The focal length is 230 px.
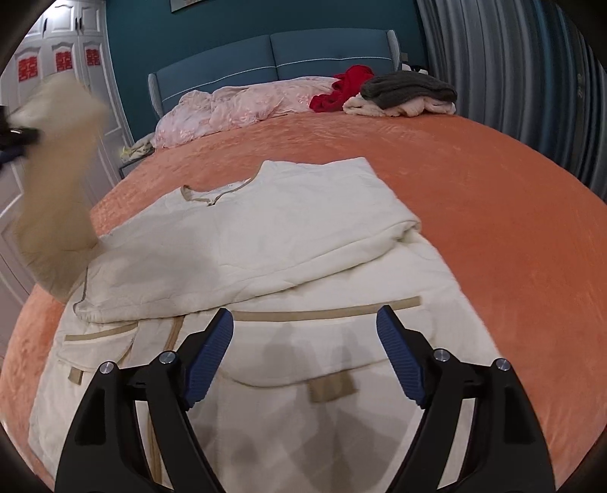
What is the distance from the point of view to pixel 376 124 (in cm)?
70.5

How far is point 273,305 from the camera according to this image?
18.9 cm

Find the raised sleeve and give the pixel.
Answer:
(57, 171)

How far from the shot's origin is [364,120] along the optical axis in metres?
0.78

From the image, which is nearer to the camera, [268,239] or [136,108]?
[268,239]

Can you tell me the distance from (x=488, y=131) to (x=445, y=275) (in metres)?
0.93

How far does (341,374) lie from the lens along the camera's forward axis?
0.13m

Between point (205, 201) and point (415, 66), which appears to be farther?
point (415, 66)

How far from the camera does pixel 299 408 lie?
0.389ft

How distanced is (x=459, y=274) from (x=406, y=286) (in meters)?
0.08

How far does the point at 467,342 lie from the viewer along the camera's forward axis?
0.13 m

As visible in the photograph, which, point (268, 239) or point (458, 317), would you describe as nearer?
point (458, 317)

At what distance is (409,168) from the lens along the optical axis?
396 millimetres

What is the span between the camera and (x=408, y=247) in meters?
0.21

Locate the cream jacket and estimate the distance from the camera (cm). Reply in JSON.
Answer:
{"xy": [288, 235], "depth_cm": 25.4}

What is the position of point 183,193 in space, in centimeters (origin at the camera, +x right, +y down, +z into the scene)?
(-23.7, -10.6, 41.1)

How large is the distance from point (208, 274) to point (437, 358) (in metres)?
0.23

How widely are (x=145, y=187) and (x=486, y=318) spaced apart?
857 millimetres

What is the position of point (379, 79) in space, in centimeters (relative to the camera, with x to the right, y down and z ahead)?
(32.3, -71.8, 76.9)
